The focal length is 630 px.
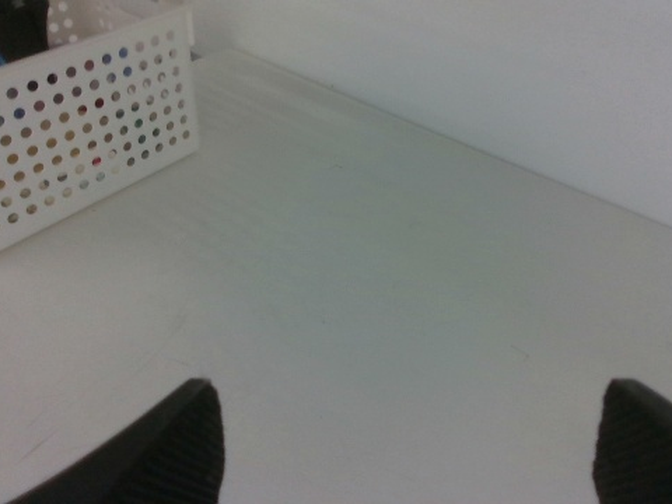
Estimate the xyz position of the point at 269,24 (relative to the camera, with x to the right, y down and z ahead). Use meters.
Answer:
(-0.081, -0.281, 0.792)

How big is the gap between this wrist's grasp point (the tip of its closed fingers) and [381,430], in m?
0.294

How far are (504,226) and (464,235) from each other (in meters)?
0.040

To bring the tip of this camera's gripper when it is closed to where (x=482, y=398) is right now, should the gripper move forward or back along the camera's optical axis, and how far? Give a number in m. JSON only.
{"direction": "forward", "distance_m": 0.298}

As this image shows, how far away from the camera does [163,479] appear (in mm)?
93

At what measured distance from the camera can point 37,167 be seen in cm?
52.8

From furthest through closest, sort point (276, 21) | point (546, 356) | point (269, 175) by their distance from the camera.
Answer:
1. point (276, 21)
2. point (269, 175)
3. point (546, 356)

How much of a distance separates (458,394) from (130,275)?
0.901ft

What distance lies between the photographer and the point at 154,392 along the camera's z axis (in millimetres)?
429

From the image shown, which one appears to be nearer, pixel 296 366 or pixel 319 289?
pixel 296 366

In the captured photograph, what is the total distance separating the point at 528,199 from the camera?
1.935 feet

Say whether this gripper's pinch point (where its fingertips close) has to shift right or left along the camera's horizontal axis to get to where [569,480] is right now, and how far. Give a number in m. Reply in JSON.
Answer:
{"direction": "right", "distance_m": 0.123}

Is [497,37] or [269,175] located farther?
[269,175]

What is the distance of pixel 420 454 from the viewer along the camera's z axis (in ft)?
1.264

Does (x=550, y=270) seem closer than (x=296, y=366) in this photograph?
No

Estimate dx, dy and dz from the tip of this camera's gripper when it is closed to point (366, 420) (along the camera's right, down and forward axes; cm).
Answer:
(0.5, 7.7, 28.9)

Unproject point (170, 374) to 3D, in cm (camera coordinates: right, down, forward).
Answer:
(-11.2, 8.3, 44.0)

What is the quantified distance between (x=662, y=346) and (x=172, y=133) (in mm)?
466

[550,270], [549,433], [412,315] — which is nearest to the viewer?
[549,433]

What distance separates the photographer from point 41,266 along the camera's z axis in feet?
1.730

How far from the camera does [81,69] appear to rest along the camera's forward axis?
0.509m

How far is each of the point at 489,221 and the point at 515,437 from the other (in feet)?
0.745

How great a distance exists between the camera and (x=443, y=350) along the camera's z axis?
450mm

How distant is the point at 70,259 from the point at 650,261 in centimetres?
47.8

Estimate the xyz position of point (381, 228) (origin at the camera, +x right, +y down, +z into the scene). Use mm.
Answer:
(40, -21, 560)

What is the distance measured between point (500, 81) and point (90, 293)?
0.407 meters

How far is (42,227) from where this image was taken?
1.833ft
